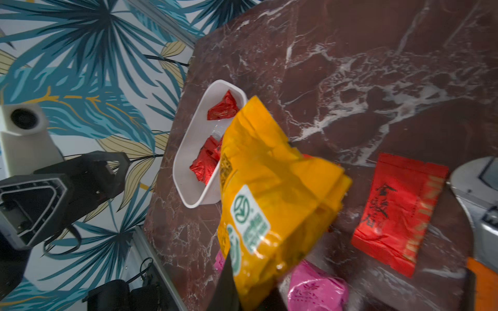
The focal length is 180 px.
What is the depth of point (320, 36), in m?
0.30
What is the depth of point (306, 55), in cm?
31.7
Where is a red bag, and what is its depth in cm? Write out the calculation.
Location: (408, 182)
Edges: (381, 261), (414, 160)
Size in pixels = √((414 - 381)² + (261 - 160)²) = 106 px
Actual size ≈ 10.7 cm
Distance from the camera = focal length × actual size / size in pixels = 180 × 10.7 / 106 = 18.2 cm
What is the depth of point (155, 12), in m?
0.62
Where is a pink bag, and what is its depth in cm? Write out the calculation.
Location: (317, 292)
Edges: (289, 285), (346, 285)
Size in pixels = 346 - 289 = 57 px
Actual size ≈ 5.8 cm
Distance from the camera = focal length × actual size / size in pixels = 180 × 5.8 / 57 = 18.3 cm
